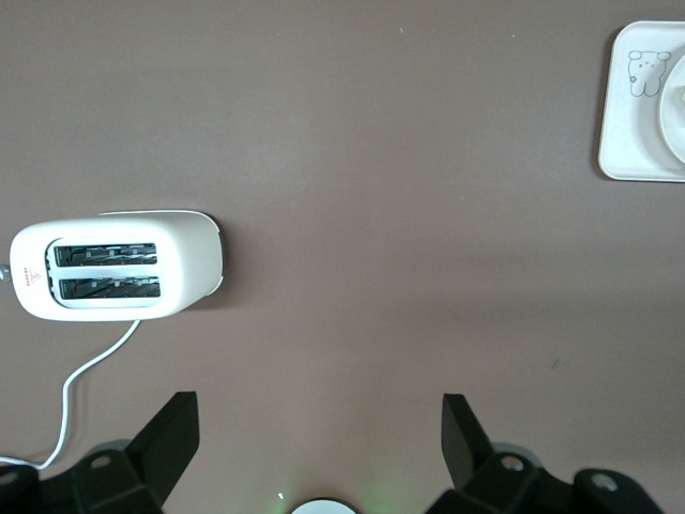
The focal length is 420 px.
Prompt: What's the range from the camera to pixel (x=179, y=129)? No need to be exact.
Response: about 63 cm

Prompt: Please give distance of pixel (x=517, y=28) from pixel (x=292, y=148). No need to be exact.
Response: about 37 cm

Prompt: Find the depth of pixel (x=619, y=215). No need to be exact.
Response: about 63 cm

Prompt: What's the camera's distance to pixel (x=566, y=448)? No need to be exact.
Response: about 69 cm

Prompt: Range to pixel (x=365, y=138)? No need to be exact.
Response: about 62 cm

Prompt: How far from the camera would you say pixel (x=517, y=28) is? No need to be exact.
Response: about 59 cm

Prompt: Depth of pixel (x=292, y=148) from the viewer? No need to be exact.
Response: about 63 cm

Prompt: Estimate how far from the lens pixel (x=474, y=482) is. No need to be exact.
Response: about 10 cm

